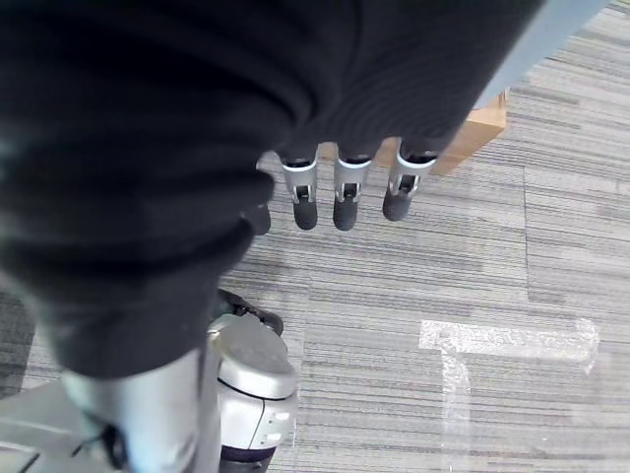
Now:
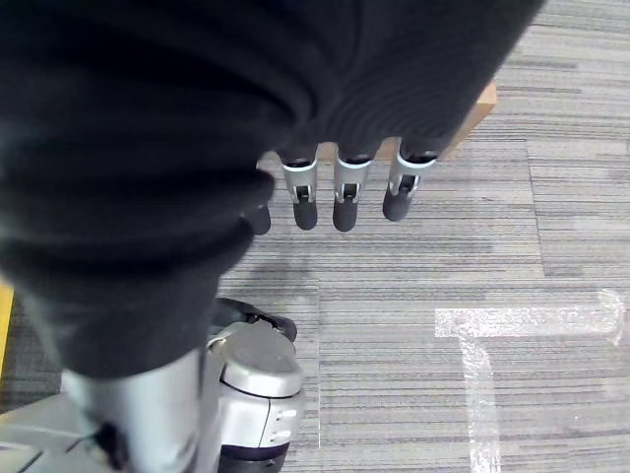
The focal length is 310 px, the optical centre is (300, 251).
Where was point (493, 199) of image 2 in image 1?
[488, 220]
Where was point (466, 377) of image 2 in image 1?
[444, 390]
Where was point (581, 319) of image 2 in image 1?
[558, 345]
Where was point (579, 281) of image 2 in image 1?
[560, 308]
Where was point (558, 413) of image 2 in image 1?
[528, 434]
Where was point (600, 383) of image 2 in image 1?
[570, 408]
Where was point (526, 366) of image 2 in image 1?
[502, 384]
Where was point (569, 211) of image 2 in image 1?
[557, 240]
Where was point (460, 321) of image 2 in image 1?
[444, 335]
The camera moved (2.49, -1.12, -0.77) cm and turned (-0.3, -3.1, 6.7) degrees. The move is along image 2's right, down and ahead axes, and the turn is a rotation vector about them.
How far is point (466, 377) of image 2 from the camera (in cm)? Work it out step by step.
Match in image 1: (444, 390)
Lens distortion: small
With the camera's turn undone = (444, 390) rotated by (0.3, 3.1, -6.7) degrees = (480, 373)
Disparity in x = 480 - 466 = 14 px
Pixels from centre = 480 - 300 = 180 px
Depth = (focal length * move right - pixels from centre * move ahead) / disparity = (310 * 2.49 - 180 * (-0.77)) / 14 = (771.9 - (-138.6)) / 14 = 910.5 / 14 = 65.0 cm
